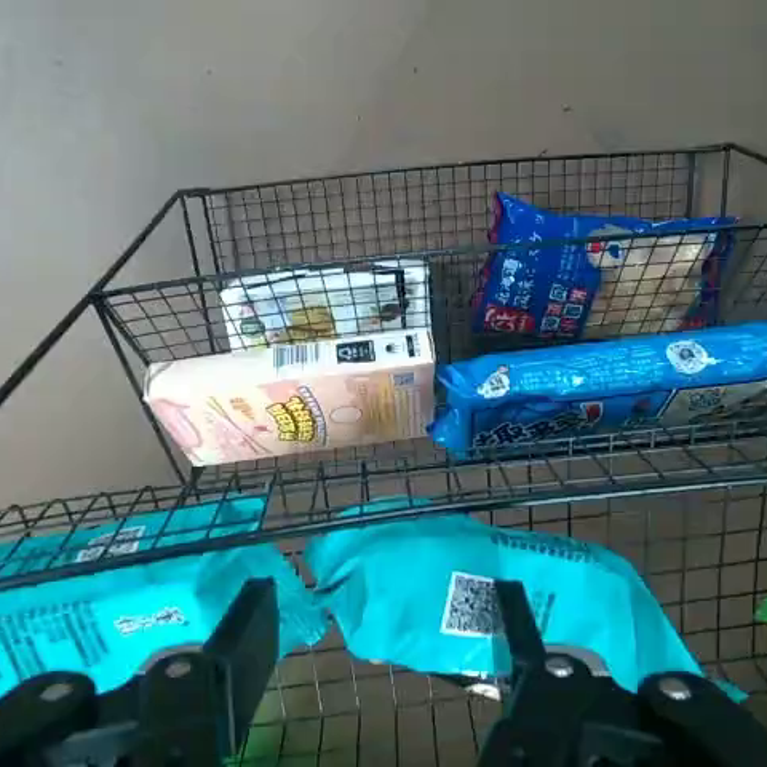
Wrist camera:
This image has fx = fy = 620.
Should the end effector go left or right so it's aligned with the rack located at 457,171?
right

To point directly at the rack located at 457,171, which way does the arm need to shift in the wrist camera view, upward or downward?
up

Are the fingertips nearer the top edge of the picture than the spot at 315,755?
yes

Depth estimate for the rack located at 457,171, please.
around 0.496 metres

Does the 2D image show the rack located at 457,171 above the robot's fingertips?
yes

